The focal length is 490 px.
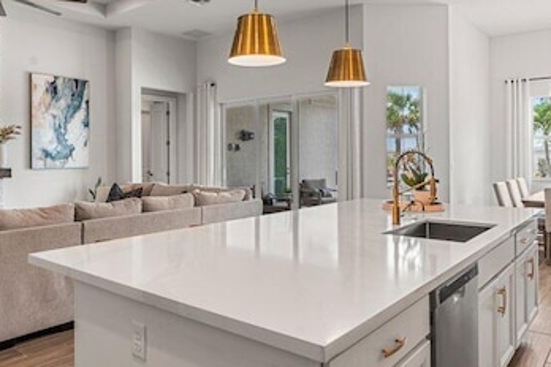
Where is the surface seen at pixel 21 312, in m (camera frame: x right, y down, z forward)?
(-1.65, 0.83, 3.10)

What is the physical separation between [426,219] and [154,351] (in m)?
1.96

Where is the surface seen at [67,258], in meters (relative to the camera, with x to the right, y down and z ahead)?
(-0.78, 0.28, 1.78)

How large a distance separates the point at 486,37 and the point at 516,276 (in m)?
6.45

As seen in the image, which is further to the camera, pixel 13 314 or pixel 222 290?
pixel 13 314

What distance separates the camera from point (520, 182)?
22.3 ft

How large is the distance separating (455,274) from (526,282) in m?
1.61

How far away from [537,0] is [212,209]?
16.2 feet

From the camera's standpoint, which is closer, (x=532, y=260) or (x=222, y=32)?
(x=532, y=260)

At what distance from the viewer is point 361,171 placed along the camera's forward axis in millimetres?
6681

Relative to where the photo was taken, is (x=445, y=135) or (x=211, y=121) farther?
(x=211, y=121)

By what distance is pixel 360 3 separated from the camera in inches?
253

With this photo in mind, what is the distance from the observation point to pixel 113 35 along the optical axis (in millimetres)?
7492

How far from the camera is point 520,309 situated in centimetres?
302

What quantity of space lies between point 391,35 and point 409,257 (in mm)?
5215

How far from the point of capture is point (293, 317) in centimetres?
124

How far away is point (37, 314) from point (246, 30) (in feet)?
7.71

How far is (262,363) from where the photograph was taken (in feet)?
4.03

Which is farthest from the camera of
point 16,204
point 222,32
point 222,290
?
point 222,32

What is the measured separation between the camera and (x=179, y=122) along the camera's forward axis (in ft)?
27.7

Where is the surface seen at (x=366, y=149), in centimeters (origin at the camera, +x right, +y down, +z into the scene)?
(119, -47, 667)

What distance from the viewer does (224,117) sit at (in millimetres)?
8183

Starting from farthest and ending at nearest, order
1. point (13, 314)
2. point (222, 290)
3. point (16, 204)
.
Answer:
point (16, 204), point (13, 314), point (222, 290)
